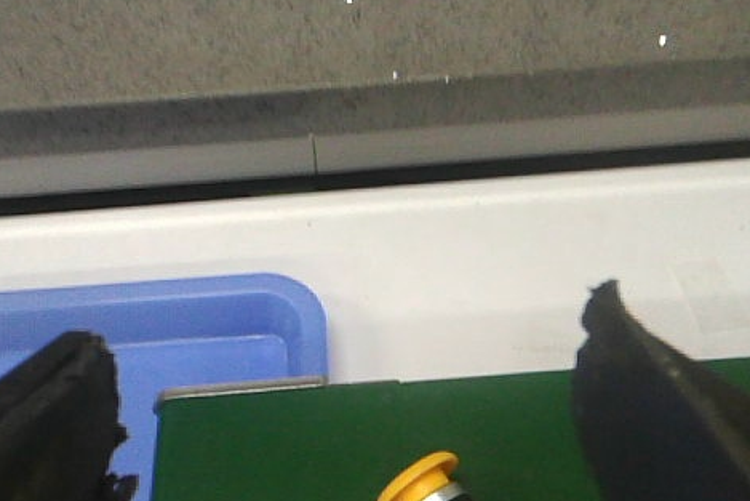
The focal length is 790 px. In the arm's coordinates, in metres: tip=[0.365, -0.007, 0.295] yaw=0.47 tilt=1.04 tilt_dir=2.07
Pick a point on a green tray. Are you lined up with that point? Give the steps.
Green tray: pixel (271, 479)
Where the gripper would land, going straight down: below the image
Gap right in the image ≈ -0.035 m
Gap up in the image ≈ 0.072 m
Image right, in the arm's axes = (cos(yaw), sin(yaw)) = (cos(0.47), sin(0.47)) = (0.892, 0.453)
Image up, in the arm's axes = (-sin(yaw), cos(yaw)) = (-0.453, 0.892)
Move = gap right * image right + gap up * image up = -0.035 * (0.892, 0.453) + 0.072 * (-0.453, 0.892) = (-0.064, 0.048) m
New position = tip + move = (0.365, -0.007) + (-0.064, 0.048) = (0.301, 0.041) m
Distance to move = sqrt((-0.064)^2 + 0.048^2) = 0.080 m
Lined up (within 0.02 m)? 0.080 >= 0.02, so no
